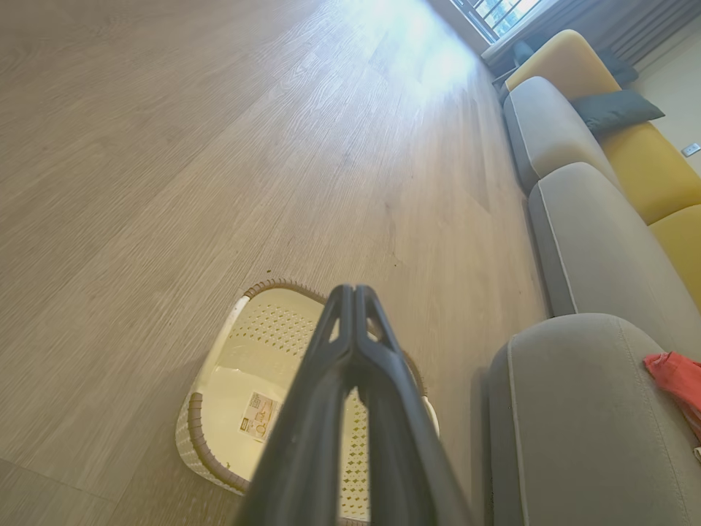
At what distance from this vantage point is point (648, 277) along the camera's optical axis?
42.44 inches

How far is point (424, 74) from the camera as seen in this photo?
6.063 ft

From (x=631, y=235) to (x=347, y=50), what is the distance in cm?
127.4

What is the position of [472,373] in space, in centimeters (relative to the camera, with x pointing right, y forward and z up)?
(29.3, 86.1, -26.8)

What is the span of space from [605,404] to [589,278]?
79.0cm

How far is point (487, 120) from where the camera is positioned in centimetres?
219.4

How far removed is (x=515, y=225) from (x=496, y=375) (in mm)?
981

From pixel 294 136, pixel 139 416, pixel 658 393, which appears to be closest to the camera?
pixel 139 416

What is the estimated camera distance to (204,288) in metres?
0.565

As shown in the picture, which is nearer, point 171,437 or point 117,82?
point 171,437

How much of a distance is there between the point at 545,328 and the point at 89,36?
42.58 inches

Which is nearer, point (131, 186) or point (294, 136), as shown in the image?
point (131, 186)

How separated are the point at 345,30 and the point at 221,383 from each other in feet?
4.984

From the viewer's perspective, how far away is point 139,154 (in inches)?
23.96

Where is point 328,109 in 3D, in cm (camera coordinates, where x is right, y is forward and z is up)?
(-6.9, 106.2, 46.3)

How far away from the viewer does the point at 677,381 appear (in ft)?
1.736

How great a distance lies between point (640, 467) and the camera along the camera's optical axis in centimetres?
48.4

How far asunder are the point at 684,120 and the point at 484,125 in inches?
63.01

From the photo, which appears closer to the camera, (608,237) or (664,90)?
(608,237)

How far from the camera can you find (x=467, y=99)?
2.140 metres

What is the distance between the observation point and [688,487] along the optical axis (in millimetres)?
446

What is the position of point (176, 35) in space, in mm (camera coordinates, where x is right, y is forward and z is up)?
(-406, 808, 529)

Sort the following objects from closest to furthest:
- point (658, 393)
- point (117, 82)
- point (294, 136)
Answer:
1. point (658, 393)
2. point (117, 82)
3. point (294, 136)
